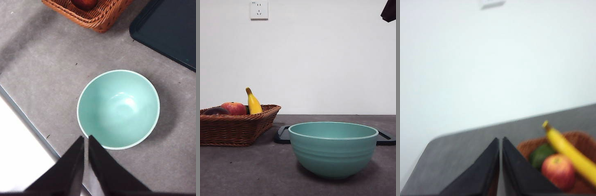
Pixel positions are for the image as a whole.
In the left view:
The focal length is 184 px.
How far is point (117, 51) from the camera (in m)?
0.358
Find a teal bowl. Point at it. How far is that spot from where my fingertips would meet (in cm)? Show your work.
Where the fingertips would meet: at (86, 141), depth ≈ 12.3 cm
Teal bowl: at (119, 108), depth ≈ 31.7 cm
Ahead = object depth - fingertip depth = 31.7 - 12.3 = 19.4 cm
Right of the fingertips ≈ 5.7 cm
Down from the fingertips ≈ -1.2 cm
Distance = sqrt(ahead^2 + right^2 + down^2) = sqrt(19.4^2 + 5.7^2 + (-1.2)^2) = 20.3 cm
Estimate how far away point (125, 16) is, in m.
0.378
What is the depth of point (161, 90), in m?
0.304
